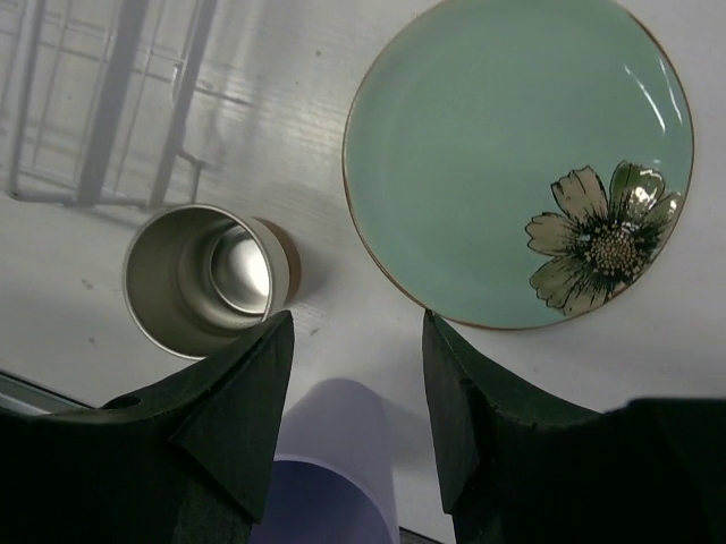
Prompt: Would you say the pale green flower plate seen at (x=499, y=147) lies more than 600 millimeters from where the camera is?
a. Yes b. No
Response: b

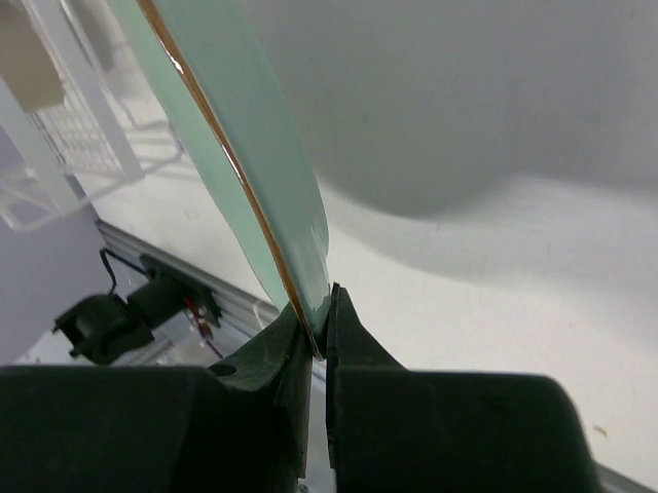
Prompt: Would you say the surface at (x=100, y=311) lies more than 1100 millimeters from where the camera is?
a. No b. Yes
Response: a

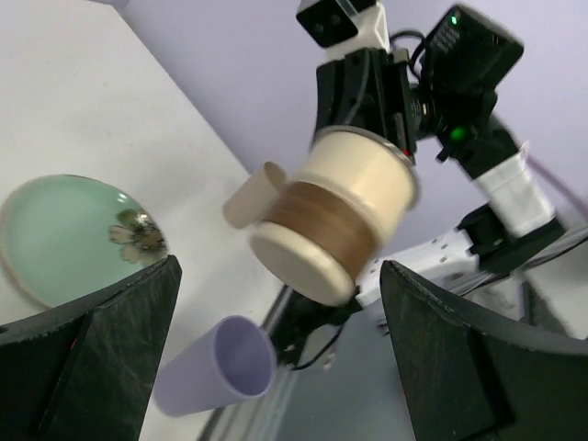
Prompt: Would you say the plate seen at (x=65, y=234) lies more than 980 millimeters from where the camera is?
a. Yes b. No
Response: b

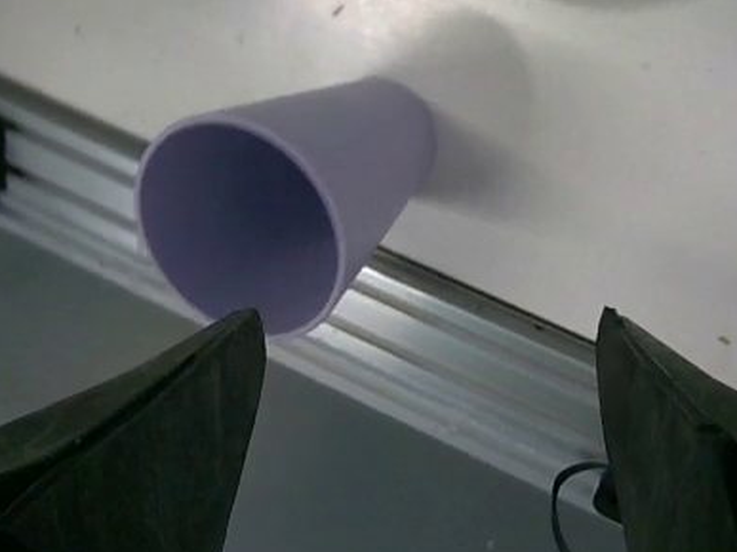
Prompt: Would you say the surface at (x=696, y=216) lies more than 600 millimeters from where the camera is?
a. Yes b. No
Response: b

